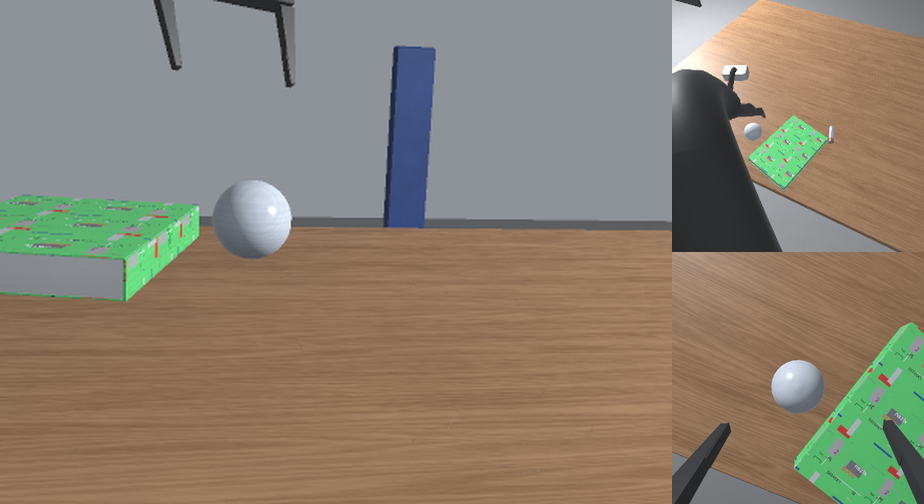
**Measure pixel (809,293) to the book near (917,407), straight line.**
21.8 centimetres

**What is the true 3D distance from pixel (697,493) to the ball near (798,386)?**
107.6 centimetres

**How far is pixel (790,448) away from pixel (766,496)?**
88.2 centimetres

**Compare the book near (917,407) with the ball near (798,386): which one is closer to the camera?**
the ball

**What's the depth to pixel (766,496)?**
101.9 centimetres

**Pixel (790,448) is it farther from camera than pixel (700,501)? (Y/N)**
N

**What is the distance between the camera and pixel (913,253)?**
29.5 centimetres

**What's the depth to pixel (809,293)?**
29.5 centimetres

